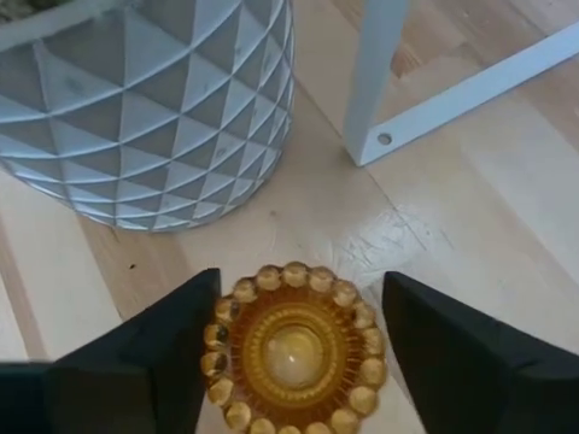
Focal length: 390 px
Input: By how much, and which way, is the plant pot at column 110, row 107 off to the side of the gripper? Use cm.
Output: About 4.6 centimeters to the left.
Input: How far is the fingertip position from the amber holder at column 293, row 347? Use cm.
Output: Roughly 2.8 centimeters.
